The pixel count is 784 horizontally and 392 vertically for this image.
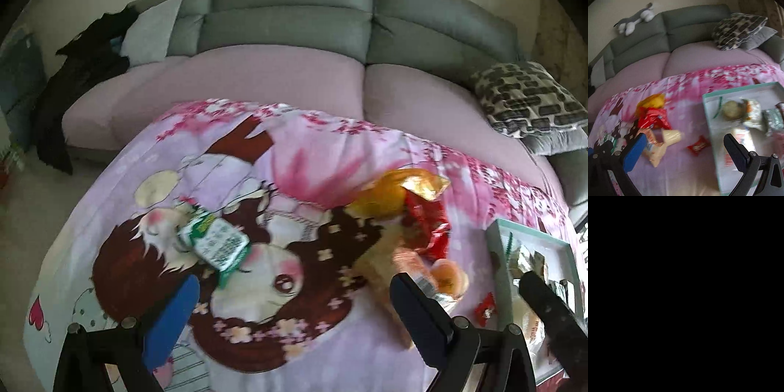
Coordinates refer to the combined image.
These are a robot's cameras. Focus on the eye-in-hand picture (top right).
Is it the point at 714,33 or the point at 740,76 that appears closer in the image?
the point at 740,76

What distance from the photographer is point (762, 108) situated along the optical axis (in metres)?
0.18

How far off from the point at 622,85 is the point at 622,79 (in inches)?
4.13

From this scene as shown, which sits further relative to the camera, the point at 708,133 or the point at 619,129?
the point at 619,129

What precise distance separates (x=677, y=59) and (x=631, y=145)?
53.2cm

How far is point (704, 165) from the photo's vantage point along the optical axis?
0.459 feet

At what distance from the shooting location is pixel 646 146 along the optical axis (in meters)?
0.16

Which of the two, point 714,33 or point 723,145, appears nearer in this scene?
point 723,145

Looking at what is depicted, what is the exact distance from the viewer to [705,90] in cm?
27.7

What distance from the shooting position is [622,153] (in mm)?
57

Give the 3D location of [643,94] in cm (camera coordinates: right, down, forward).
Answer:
(-16.7, -1.9, 34.4)

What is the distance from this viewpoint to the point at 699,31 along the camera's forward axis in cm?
71.8

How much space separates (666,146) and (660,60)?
26.10 inches

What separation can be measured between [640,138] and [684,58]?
19.80 inches

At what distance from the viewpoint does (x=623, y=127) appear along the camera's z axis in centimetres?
24.9

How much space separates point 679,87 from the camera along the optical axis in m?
0.32

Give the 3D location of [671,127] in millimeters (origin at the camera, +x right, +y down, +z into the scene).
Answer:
(-36, 72, 215)
